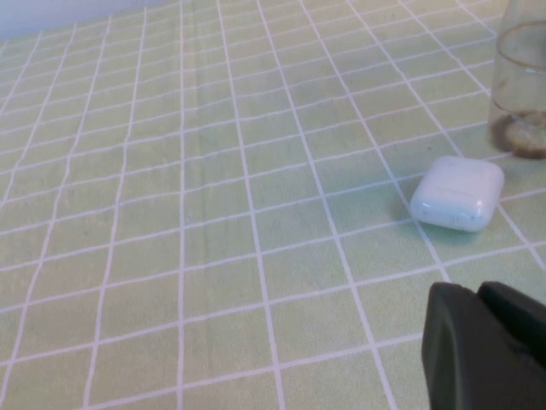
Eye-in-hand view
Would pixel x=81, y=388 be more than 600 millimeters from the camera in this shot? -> No
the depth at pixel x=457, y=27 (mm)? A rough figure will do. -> 479 millimeters
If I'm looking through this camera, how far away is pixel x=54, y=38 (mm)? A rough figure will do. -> 672 millimeters
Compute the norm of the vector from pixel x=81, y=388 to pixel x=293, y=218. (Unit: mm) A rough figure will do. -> 155 millimeters
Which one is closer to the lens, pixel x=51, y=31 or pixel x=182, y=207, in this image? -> Pixel x=182, y=207
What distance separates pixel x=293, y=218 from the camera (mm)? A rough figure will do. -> 329 millimeters
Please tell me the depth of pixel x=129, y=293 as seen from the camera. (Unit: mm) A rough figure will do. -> 308 millimeters
